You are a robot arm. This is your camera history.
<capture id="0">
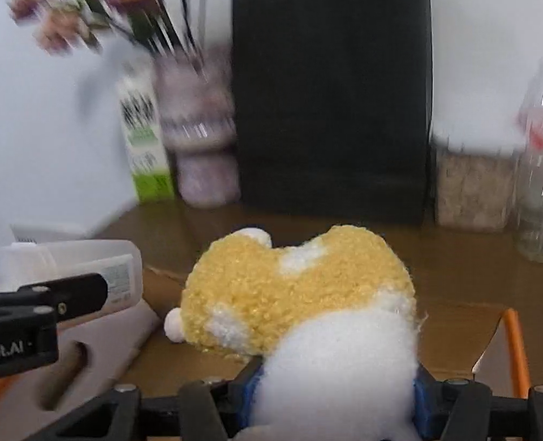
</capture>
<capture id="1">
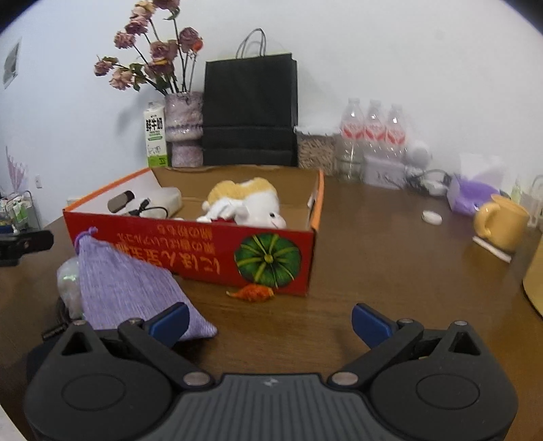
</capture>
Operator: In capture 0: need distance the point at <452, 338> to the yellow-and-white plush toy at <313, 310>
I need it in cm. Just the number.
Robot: 18
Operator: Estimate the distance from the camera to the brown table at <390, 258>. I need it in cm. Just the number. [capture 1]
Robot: 30
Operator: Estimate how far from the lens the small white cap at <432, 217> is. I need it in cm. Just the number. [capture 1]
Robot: 40
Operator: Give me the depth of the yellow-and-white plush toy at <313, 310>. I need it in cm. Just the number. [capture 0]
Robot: 13
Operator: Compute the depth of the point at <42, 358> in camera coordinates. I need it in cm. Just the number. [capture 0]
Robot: 13
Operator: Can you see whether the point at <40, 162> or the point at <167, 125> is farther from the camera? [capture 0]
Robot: point at <40, 162>
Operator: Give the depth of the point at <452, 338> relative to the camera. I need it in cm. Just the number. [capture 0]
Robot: 25
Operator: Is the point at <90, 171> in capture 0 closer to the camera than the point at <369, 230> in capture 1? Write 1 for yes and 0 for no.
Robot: 0
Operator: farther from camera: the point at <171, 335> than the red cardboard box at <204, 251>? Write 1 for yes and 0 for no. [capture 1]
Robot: 0
